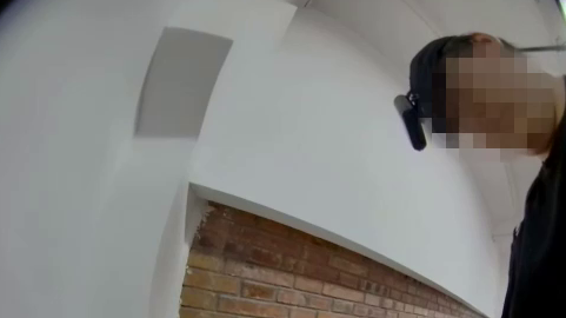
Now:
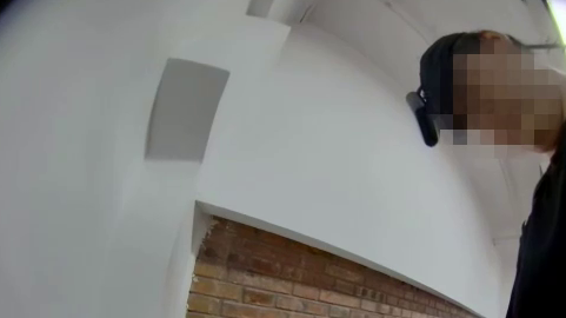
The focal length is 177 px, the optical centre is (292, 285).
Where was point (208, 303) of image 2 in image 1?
[204, 297]
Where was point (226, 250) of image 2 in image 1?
[223, 239]
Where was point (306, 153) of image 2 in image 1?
[312, 136]
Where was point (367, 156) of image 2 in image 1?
[375, 142]
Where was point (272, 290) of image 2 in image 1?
[272, 283]
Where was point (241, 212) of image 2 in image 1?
[241, 196]
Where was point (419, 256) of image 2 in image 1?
[425, 249]
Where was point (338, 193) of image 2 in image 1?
[345, 180]
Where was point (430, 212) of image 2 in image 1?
[435, 205]
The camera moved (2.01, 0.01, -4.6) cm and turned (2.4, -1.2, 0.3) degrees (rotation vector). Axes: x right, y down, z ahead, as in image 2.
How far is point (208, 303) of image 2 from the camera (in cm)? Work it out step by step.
Match in image 1: (204, 297)
Lens distortion: too large to triangulate
Depth ~ 55.3 cm
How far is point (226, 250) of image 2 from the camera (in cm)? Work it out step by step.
Match in image 1: (223, 239)
Lens distortion: small
With the camera's turn undone = (223, 239) rotated by (-2.4, 1.2, -0.3) degrees = (228, 248)
Disparity in x = 228 - 226 = 2 px, too small to triangulate
Depth ~ 57.4 cm
